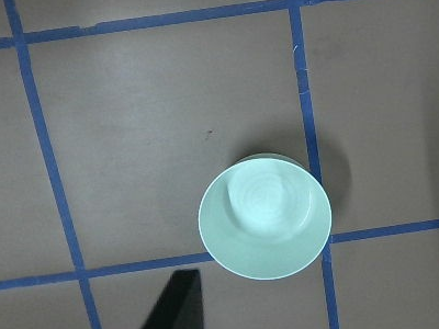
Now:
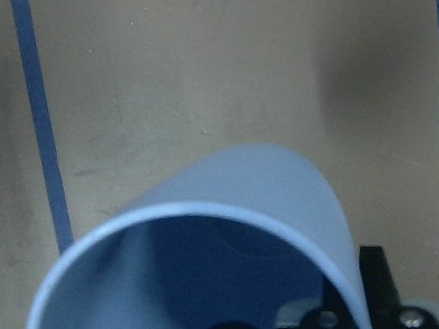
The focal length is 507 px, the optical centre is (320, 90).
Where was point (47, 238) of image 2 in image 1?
out of view
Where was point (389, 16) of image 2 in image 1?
out of view
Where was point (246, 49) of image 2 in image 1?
out of view
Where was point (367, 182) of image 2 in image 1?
out of view
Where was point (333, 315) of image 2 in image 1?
on the gripper
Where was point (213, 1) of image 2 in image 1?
out of view
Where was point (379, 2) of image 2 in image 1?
out of view
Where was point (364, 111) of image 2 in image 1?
out of view
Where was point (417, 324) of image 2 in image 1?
on the gripper
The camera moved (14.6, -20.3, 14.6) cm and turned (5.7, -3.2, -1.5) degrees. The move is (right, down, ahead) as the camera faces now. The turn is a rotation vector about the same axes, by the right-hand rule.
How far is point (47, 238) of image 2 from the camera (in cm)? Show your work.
In image 1: out of view, so can't triangulate
Depth ≈ 30.3 cm
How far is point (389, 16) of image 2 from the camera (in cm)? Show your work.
In image 1: out of view, so can't triangulate
Depth ≈ 28.2 cm
